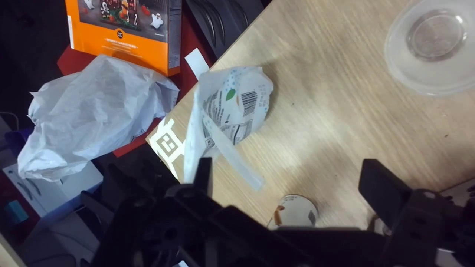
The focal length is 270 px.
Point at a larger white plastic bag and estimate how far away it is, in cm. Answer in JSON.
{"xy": [96, 118], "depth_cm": 61.7}
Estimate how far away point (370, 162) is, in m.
0.152
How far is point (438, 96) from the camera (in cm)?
31.4
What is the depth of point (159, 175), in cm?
156.3
